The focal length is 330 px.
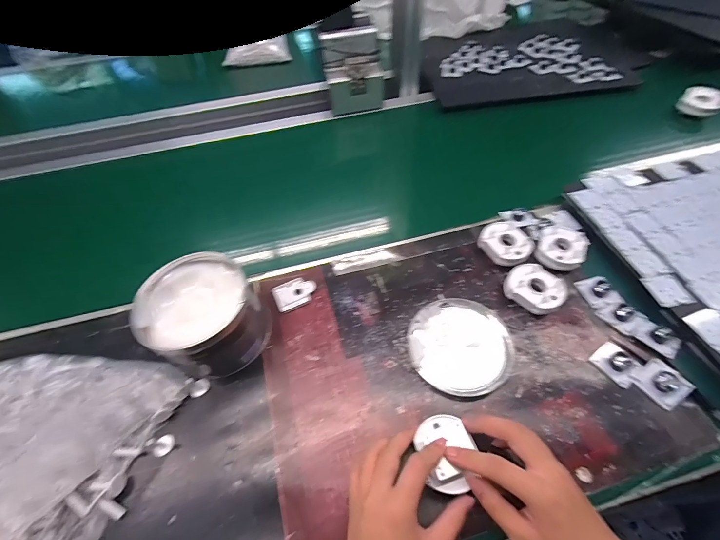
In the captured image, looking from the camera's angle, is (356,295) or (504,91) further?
(504,91)

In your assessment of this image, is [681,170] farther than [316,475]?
Yes

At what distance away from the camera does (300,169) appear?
1.074m

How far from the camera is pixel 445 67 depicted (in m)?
0.849

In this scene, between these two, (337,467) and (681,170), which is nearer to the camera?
(337,467)

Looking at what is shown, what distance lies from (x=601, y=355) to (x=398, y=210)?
0.713 m

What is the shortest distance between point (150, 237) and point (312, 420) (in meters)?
1.362

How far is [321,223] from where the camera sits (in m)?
1.117

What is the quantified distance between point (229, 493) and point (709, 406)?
54.3 centimetres

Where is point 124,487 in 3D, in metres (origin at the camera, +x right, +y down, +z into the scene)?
(-0.260, 0.239, 0.361)

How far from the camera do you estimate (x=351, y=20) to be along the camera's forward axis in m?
0.718

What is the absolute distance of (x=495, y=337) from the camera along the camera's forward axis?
0.433 metres

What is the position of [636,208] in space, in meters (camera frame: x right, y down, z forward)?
(0.434, -0.096, 0.517)

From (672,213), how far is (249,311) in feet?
2.114

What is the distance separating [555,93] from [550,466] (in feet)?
2.522

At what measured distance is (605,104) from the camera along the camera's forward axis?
2.411 ft

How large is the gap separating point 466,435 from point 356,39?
779 mm

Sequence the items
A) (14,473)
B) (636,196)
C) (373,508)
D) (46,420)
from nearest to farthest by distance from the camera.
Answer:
(373,508) → (14,473) → (46,420) → (636,196)

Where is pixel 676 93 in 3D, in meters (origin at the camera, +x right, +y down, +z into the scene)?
(0.692, -0.386, 0.718)

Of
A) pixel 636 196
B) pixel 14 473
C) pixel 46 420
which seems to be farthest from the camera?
pixel 636 196

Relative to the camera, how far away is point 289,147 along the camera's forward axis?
1029 millimetres

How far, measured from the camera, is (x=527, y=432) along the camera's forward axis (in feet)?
1.045

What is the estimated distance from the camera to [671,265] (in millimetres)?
454
